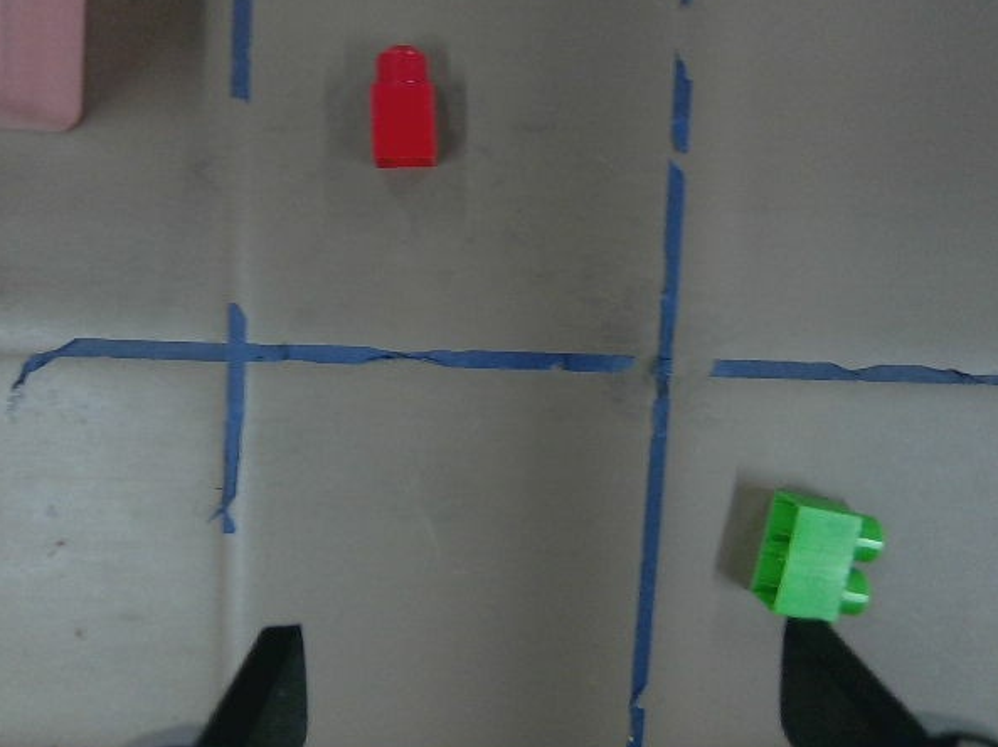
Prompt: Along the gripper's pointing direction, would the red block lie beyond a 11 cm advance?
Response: yes

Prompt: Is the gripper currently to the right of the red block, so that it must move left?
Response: yes

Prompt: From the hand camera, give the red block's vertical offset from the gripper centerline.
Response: 16.1 cm up

